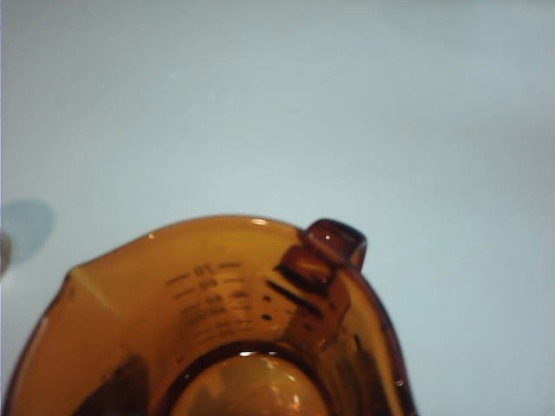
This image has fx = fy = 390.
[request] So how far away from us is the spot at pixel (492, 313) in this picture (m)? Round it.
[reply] 0.15
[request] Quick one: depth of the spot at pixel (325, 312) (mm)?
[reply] 81
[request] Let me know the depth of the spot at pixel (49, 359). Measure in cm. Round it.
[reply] 6
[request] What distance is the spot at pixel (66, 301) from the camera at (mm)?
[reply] 65
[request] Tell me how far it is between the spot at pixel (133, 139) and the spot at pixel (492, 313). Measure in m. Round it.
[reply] 0.20
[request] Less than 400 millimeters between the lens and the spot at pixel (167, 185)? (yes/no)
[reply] yes
